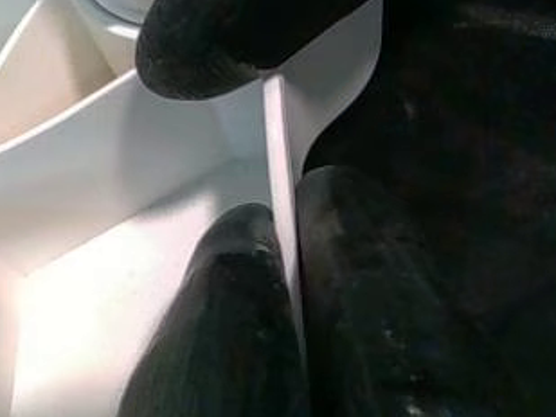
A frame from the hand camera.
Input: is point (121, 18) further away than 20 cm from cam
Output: no
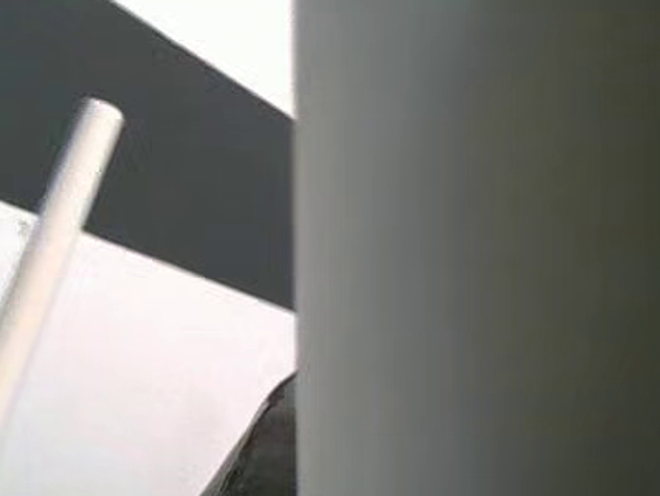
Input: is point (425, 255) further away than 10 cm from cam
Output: no
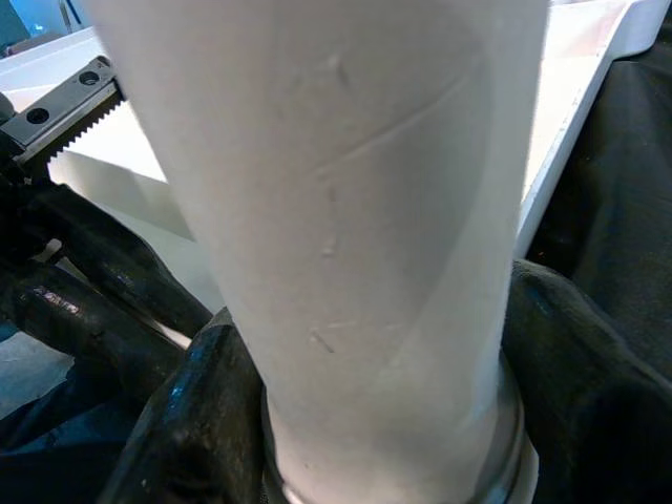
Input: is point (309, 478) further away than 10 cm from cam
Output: no
